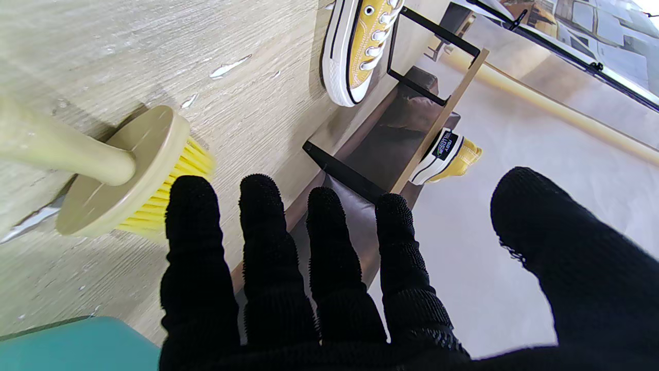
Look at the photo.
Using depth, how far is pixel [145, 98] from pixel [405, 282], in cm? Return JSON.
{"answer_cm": 17.2}
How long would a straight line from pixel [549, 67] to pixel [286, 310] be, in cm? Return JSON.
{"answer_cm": 133.1}
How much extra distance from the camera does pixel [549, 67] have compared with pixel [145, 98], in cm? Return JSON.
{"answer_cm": 87.1}
